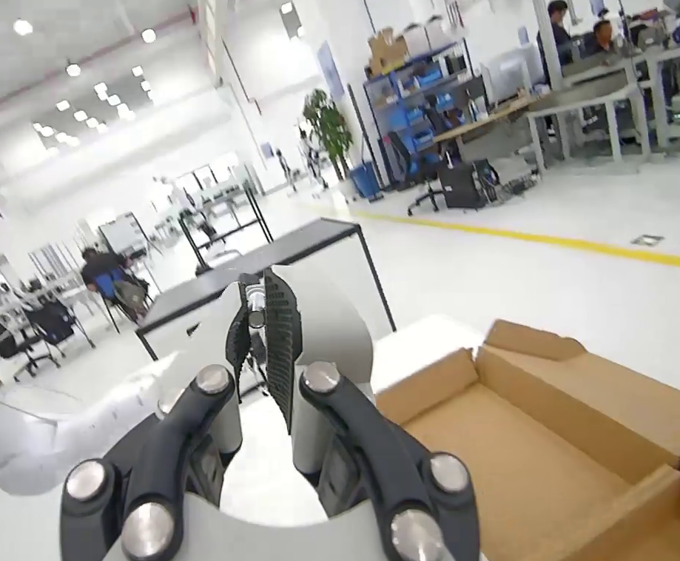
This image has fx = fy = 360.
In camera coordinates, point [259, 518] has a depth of 0.524 m.
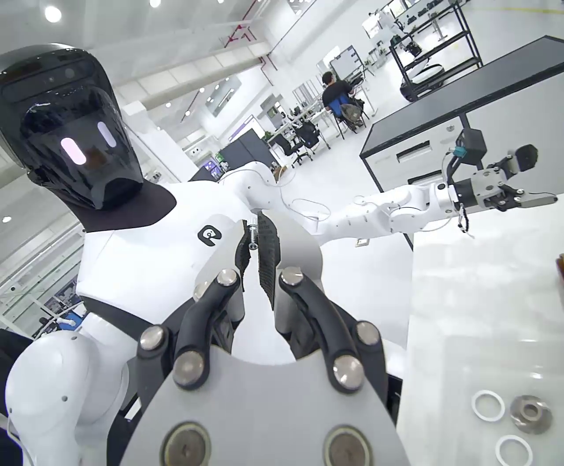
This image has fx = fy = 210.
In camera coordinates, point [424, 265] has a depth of 0.575 m.
